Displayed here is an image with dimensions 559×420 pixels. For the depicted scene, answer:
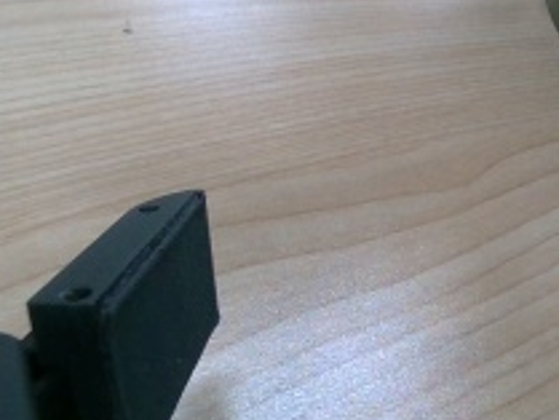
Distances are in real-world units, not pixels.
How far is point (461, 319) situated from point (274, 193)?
0.06 m

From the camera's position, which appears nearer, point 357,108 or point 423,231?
point 423,231

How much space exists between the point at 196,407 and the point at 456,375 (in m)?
0.06

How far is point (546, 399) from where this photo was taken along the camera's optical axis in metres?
0.13

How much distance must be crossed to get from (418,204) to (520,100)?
0.06 metres

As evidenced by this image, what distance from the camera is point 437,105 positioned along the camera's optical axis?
185 millimetres

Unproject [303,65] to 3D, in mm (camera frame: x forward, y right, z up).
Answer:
(191, 9, 46)

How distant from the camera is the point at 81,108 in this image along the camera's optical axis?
17.3cm

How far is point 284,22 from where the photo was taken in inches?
8.02

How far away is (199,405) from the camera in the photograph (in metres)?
0.12

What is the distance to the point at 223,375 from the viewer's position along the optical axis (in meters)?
0.13

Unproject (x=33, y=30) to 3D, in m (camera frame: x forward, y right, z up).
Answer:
(0.191, -0.071, 0.053)

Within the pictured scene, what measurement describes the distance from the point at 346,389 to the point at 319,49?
11.6cm

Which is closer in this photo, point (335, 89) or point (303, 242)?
point (303, 242)

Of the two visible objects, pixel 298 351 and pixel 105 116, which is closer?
pixel 298 351

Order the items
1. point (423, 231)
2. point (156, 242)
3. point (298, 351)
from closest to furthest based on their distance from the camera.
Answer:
point (156, 242), point (298, 351), point (423, 231)

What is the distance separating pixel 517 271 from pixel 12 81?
0.15 meters

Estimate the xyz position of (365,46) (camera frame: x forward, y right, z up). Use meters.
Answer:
(0.199, 0.030, 0.056)

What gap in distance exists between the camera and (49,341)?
2.92 inches

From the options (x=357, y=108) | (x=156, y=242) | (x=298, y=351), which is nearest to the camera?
(x=156, y=242)

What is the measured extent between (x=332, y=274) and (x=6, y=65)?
0.11m

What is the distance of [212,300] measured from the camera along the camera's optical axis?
0.11 metres

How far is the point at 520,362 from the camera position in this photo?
13.1 centimetres
